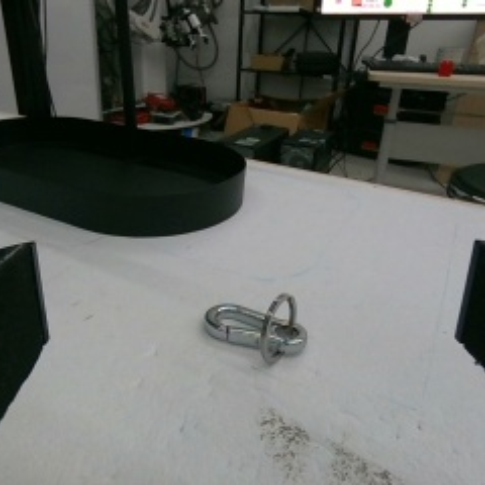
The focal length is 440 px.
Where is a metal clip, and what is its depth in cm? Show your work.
Location: (267, 334)
Endpoints: (217, 338), (297, 325)
Size in pixels = √((297 − 217)² + (338 − 325)²) = 81 px
Physical size ≈ 3.7 cm
Distance from the camera = focal length × physical size / size in pixels = 440 × 3.7 / 81 = 20.1 cm
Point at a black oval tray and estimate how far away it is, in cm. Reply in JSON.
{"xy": [122, 180], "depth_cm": 38.9}
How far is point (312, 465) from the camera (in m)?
0.144
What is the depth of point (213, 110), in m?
3.302
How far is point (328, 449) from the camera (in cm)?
15.0
